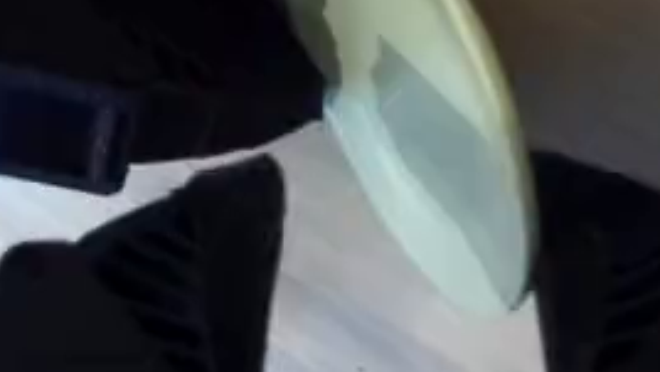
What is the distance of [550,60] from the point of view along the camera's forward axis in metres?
0.210

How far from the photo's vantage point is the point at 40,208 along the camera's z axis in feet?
1.378

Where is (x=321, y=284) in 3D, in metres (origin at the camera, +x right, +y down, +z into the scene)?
(-0.003, 0.034, 0.318)

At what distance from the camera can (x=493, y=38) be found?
0.712 feet

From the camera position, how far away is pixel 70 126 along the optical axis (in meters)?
0.204

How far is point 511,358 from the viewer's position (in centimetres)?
27.8

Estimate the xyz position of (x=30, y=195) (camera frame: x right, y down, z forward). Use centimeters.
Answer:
(-13.4, 0.4, 41.9)

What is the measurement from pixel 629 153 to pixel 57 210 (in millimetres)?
278

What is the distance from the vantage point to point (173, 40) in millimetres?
220

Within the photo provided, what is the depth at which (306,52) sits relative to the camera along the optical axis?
9.77 inches

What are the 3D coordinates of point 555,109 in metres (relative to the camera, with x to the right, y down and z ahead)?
(0.055, -0.019, 0.217)

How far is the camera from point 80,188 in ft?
0.711

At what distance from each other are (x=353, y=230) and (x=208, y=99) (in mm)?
89

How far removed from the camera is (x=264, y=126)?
0.236 m

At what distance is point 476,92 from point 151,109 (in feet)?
0.256
